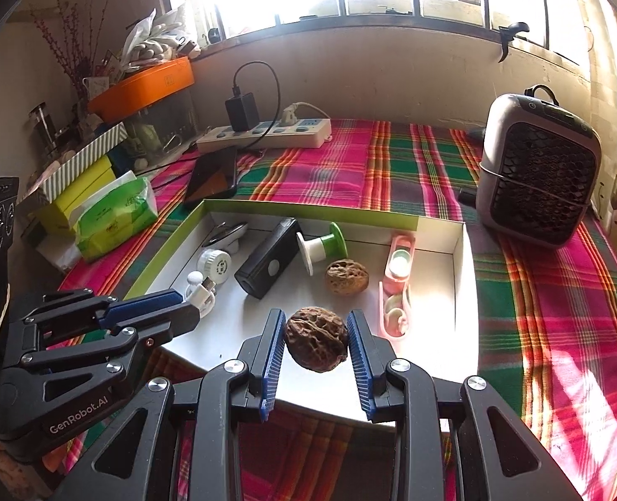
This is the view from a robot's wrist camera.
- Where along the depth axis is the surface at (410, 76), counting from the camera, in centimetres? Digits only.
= 37.2
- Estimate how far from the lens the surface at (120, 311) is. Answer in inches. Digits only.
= 4.7
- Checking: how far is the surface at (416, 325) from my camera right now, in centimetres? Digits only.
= 15.6
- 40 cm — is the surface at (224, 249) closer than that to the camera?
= Yes
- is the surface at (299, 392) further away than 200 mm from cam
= No
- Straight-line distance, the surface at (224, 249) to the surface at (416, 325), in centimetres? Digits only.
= 16.6
